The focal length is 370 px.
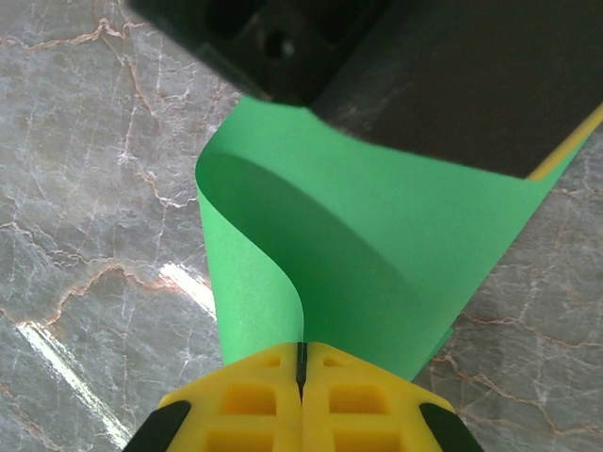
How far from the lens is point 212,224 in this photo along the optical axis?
0.119 m

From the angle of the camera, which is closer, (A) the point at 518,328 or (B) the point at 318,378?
(B) the point at 318,378

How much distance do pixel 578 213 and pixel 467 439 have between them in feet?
0.250

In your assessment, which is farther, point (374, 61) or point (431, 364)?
point (431, 364)

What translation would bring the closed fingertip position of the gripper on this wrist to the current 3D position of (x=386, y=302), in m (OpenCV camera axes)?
(0.024, -0.011, 0.017)

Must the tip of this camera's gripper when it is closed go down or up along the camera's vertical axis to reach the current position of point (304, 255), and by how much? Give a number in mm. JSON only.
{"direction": "up", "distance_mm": 25}

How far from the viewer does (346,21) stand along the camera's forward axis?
37 millimetres

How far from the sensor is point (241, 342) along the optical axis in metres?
0.111

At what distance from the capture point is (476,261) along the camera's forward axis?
0.106 m

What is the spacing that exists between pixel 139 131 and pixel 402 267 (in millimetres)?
107

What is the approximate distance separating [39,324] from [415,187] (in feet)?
0.518

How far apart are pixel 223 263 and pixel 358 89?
0.283ft

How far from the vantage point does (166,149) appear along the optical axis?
13.5 centimetres

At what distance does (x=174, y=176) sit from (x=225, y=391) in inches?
3.45

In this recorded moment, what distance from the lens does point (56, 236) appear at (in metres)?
0.149

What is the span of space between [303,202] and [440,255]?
4.5 cm

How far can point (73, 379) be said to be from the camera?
0.146 metres

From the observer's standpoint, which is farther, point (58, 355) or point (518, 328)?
point (58, 355)

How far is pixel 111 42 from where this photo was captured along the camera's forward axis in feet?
0.468

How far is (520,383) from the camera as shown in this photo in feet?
0.338

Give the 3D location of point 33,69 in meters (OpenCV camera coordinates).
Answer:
(-0.114, -0.065, 0.154)

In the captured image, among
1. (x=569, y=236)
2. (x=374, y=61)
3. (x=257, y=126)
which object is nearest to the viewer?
(x=374, y=61)

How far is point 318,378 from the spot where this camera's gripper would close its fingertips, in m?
0.023

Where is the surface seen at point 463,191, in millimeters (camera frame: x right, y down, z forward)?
(46, -9, 106)

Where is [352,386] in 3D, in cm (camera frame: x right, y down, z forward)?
(0.9, 3.1, 7.0)

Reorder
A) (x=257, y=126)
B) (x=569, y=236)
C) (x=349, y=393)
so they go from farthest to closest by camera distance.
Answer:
(x=257, y=126)
(x=569, y=236)
(x=349, y=393)

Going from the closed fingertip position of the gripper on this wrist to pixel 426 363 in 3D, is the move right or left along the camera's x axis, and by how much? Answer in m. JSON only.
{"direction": "right", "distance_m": 0.036}
